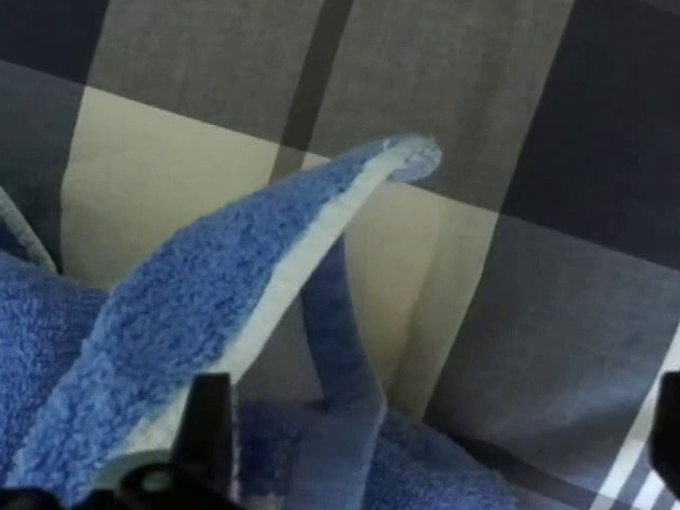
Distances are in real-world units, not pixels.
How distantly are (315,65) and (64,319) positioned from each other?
11.8cm

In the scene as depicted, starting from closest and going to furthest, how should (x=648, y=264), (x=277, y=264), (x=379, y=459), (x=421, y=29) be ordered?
(x=277, y=264) → (x=379, y=459) → (x=648, y=264) → (x=421, y=29)

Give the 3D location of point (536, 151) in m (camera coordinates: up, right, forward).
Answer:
(0.032, 0.061, 0.251)

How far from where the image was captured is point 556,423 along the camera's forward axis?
253 mm

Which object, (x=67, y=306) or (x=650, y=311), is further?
(x=650, y=311)

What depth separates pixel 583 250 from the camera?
0.246 metres

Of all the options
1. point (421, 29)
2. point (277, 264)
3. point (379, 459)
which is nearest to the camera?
point (277, 264)

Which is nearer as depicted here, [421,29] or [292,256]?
[292,256]

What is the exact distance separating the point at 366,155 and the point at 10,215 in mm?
170

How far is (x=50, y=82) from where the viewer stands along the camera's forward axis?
289 mm

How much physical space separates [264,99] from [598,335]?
133mm

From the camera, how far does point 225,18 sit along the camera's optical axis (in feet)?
0.905

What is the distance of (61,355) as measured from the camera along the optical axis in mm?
219

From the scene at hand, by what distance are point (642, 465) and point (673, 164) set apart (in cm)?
9.2

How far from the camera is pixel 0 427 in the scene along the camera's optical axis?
0.698 feet

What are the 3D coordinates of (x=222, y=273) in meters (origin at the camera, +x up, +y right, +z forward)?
(-0.004, -0.027, 0.181)

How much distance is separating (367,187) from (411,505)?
0.308 ft

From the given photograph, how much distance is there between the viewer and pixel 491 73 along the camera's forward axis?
0.256 meters

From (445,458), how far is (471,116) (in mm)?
108

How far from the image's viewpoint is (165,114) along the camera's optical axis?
27.7 centimetres

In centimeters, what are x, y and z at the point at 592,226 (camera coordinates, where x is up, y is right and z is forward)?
(0.8, 7.6, 24.5)

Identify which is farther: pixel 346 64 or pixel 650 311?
pixel 346 64

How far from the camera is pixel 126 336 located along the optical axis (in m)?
0.178
